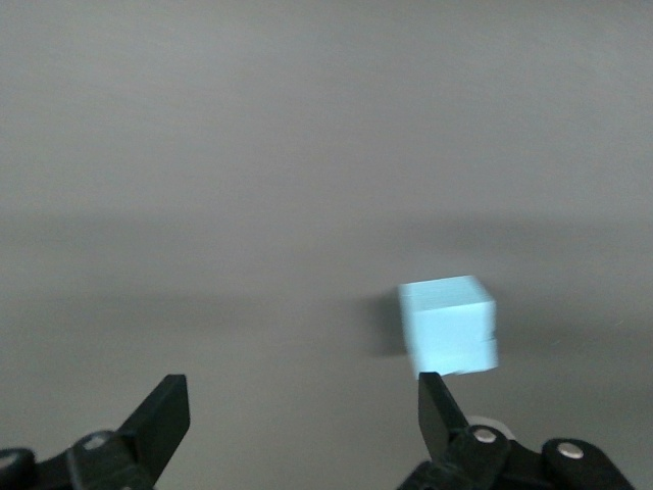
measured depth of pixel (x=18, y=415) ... 43 centimetres
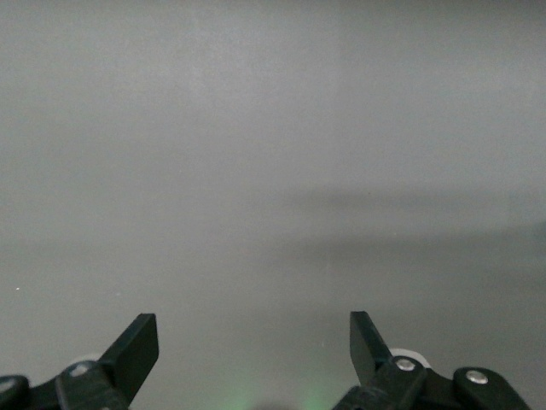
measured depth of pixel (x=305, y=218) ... 55 centimetres
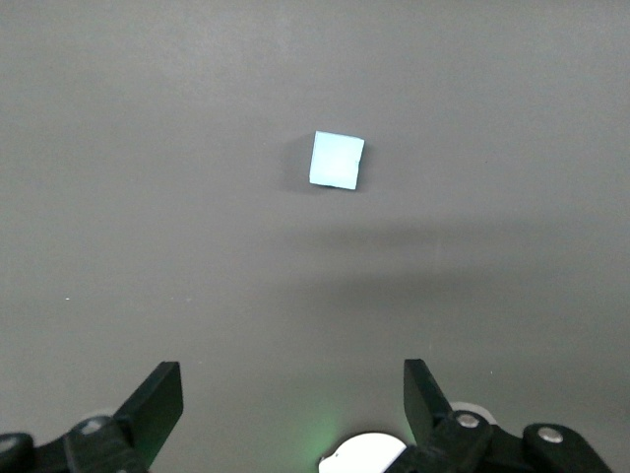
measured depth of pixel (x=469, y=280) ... 58 centimetres
